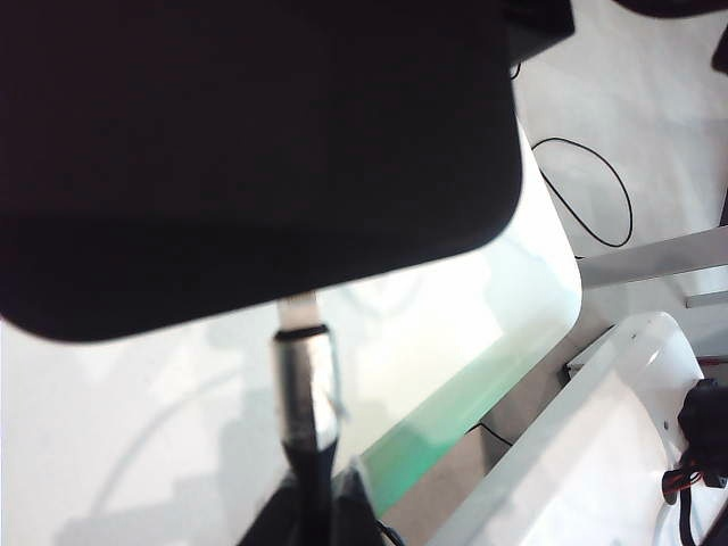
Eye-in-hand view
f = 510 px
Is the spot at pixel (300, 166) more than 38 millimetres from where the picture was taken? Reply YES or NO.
YES

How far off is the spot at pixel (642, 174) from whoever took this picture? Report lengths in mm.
1897 millimetres

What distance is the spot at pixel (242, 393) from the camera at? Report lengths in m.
0.245 metres

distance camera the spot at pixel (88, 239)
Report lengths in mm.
57 millimetres

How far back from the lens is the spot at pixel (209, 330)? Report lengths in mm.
241 millimetres

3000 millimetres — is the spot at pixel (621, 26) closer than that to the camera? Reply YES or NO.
YES

